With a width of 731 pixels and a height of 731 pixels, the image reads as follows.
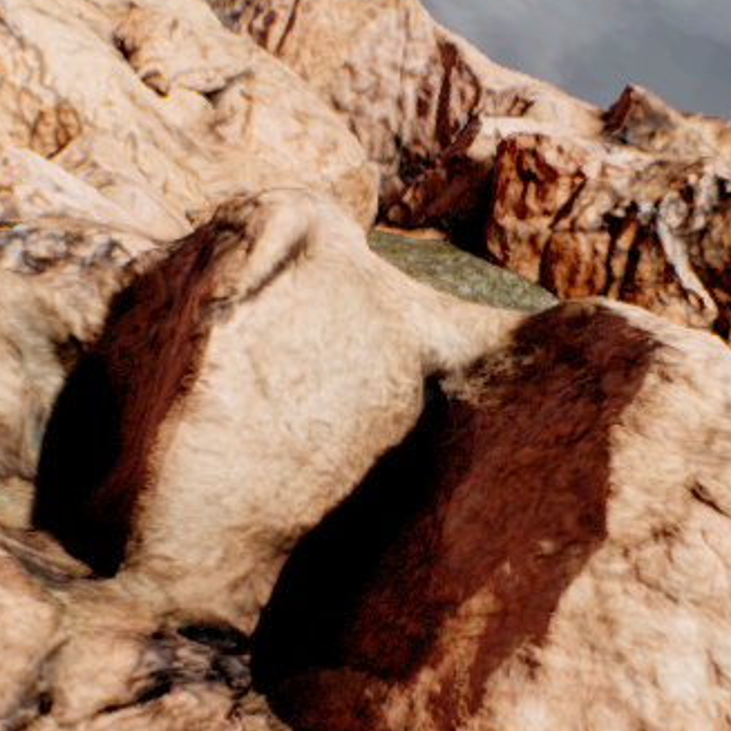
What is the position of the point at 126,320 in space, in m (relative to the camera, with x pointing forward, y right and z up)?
(6.10, -1.80, 0.30)

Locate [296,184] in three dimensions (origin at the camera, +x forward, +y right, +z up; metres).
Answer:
(53.05, -4.19, 12.06)

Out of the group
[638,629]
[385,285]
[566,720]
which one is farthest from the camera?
[385,285]

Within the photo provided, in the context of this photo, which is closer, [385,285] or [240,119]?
[385,285]

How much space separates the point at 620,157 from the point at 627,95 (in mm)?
21985

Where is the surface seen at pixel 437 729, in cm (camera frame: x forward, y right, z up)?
(254, 27, -138)

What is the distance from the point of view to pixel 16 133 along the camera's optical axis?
42234 millimetres

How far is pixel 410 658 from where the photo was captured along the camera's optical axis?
2990 mm

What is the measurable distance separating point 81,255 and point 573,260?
133ft

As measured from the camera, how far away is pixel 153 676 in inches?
140

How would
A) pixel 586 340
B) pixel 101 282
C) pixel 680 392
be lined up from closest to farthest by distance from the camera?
pixel 680 392 < pixel 586 340 < pixel 101 282

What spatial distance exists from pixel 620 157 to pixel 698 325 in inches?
648

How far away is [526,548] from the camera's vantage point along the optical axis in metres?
3.11

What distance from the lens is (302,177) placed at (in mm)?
58426

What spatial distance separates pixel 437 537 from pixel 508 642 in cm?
131

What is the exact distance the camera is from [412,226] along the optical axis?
238 feet

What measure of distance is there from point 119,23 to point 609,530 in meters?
66.7

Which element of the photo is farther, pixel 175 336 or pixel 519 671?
pixel 175 336

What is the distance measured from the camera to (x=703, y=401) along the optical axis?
3225 millimetres

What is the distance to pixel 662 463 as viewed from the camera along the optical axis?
9.72 feet

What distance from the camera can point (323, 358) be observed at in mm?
4892

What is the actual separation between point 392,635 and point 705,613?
148cm
